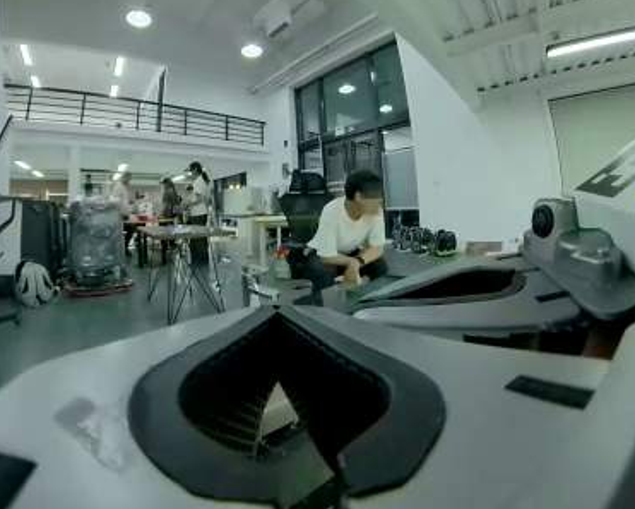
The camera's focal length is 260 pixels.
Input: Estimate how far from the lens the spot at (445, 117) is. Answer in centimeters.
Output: 403.5
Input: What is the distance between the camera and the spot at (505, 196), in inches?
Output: 152.4
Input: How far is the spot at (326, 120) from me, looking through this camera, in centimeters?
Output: 618.3
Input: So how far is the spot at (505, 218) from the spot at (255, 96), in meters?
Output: 6.936
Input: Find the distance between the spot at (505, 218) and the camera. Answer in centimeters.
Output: 395.9
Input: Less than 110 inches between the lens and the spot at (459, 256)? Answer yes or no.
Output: no
